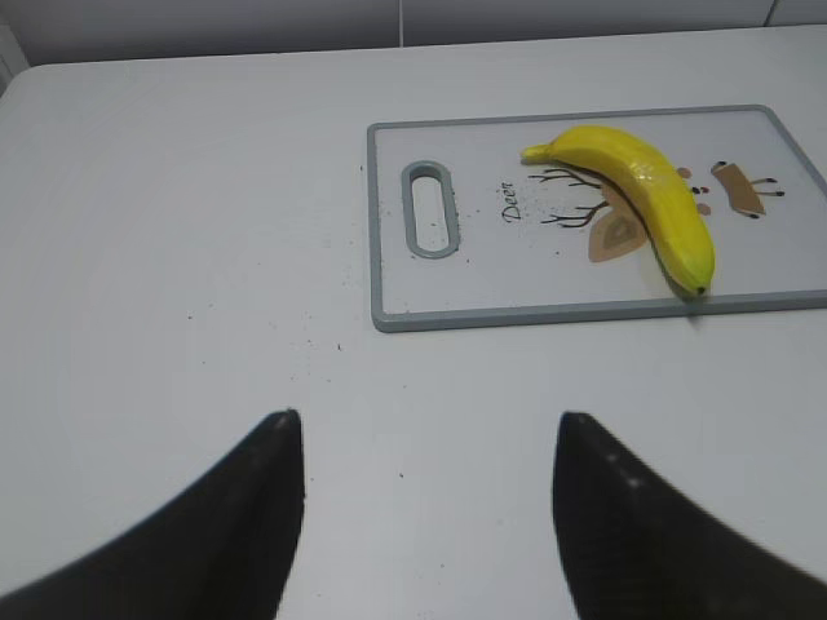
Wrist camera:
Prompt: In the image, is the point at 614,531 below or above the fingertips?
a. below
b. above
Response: a. below

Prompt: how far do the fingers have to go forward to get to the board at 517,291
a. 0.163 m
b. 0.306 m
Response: b. 0.306 m

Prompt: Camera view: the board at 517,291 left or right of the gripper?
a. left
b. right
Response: b. right

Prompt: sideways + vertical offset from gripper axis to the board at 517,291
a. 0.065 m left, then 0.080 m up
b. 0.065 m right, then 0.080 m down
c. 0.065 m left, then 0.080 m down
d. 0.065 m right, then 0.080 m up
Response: b. 0.065 m right, then 0.080 m down

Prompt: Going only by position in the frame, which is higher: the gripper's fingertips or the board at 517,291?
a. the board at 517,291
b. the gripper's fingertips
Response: a. the board at 517,291

